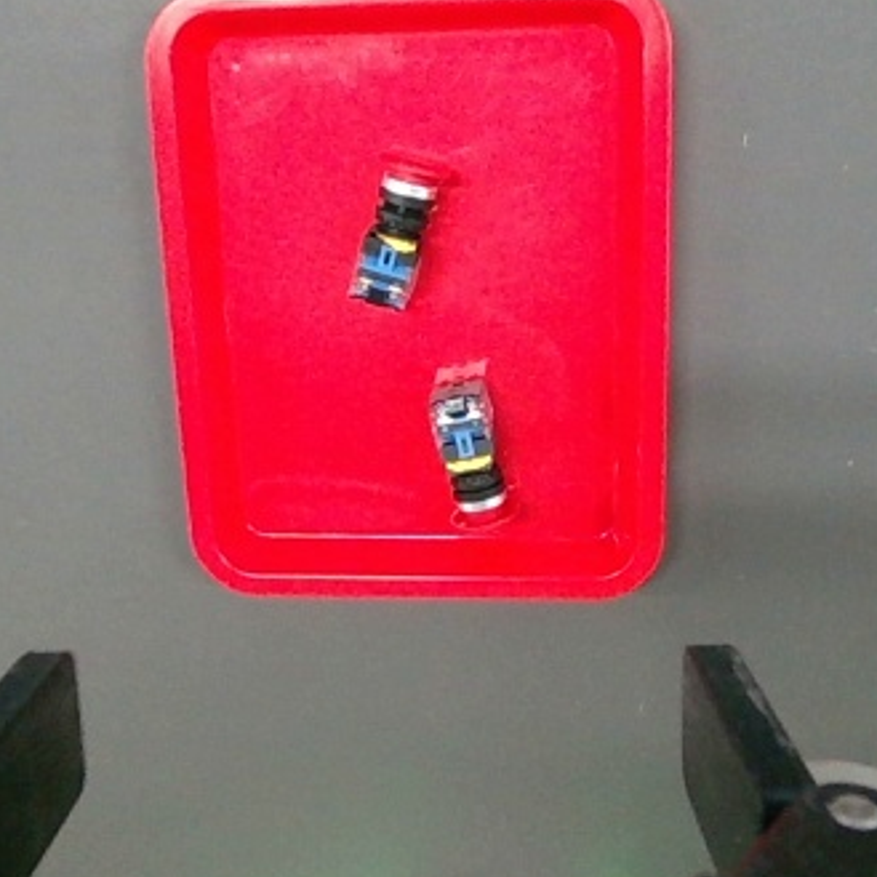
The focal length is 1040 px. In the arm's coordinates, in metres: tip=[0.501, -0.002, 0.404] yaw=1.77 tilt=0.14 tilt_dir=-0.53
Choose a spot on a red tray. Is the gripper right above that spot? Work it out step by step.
Red tray: at (523, 86)
Going straight down, the gripper lands at: (504, 292)
Error right in the picture ≈ 0.012 m
Error up in the picture ≈ 0.110 m
Picture right, in the arm's axes = (cos(yaw), sin(yaw)) = (cos(1.77), sin(1.77)) = (-0.198, 0.980)
Picture up, in the arm's axes = (-sin(yaw), cos(yaw)) = (-0.980, -0.198)
Move = error right × picture right + error up × picture up = 0.012 × (-0.198, 0.980) + 0.110 × (-0.980, -0.198) = (-0.110, -0.010) m
Goal = tip + move = (0.501, -0.002) + (-0.110, -0.010) = (0.391, -0.012) m
Length of the move = √((-0.110)² + (-0.010)²) = 0.110 m
Lined up (within 0.02 m)? 0.110 ≥ 0.02, so no
